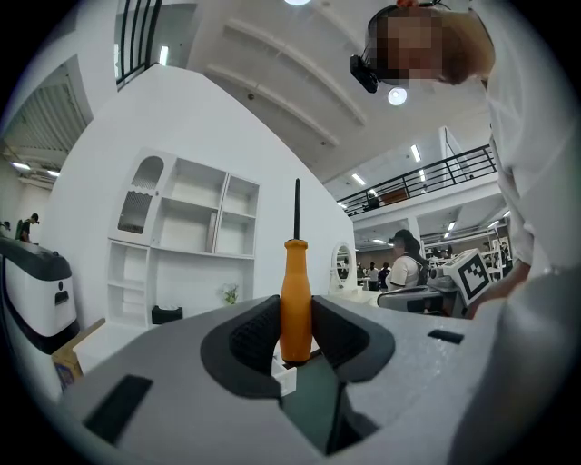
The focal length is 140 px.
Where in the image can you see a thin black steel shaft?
(297, 211)

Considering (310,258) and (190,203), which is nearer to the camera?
(190,203)

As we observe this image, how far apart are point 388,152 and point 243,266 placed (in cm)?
602.4

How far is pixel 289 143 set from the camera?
477.7cm

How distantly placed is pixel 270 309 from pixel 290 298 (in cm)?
1.9

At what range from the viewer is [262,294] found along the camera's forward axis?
3.783 ft

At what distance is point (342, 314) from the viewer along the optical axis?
75 millimetres

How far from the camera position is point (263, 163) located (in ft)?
4.663

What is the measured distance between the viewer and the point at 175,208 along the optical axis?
0.812 meters

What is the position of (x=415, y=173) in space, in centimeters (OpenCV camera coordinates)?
(372.9, -174.9, 313.7)

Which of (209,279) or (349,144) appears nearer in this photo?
(209,279)

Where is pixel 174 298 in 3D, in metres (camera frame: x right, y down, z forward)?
(-0.848, 0.490, 0.748)

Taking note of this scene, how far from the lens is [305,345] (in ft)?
0.314

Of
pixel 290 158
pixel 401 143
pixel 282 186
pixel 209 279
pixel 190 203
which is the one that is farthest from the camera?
pixel 401 143

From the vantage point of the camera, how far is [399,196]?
131.02 inches

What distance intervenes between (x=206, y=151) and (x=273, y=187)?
0.764m

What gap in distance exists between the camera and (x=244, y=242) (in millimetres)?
1152

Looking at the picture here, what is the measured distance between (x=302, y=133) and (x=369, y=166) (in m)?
2.998
